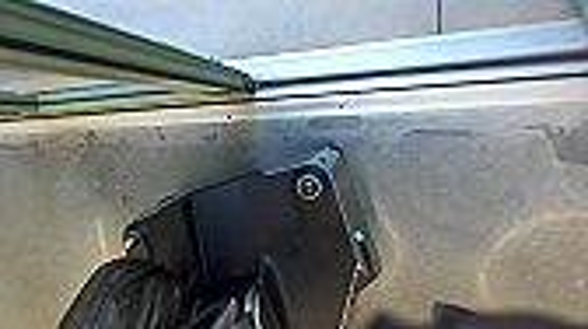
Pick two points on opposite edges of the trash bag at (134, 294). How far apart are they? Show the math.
Physical size ≈ 21.1 cm
Endpoints: (78, 294), (183, 294)
Apparent size = 183 − 78 = 105 px
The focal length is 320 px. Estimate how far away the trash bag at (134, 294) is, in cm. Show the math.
Distance = focal length × physical size / apparent size = 320 × 21.1 / 105 = 64.3 cm
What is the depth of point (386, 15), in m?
0.86
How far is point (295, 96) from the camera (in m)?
0.96
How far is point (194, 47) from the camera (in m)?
1.05
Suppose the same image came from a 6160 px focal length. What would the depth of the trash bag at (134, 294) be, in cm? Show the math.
Distance = focal length × physical size / apparent size = 6160 × 21.1 / 105 = 1237.9 cm
